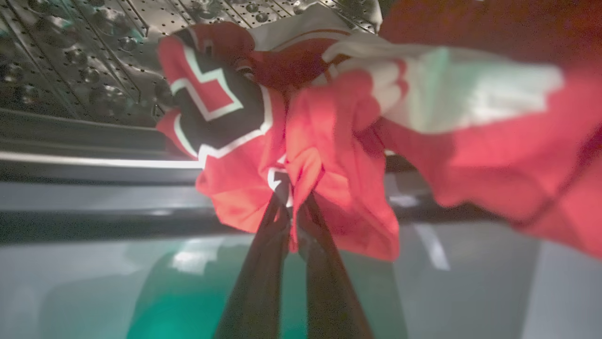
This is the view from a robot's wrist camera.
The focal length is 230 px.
What depth would a depth sensor at the camera report for the surface at (53, 211) (cm)?
Answer:
12
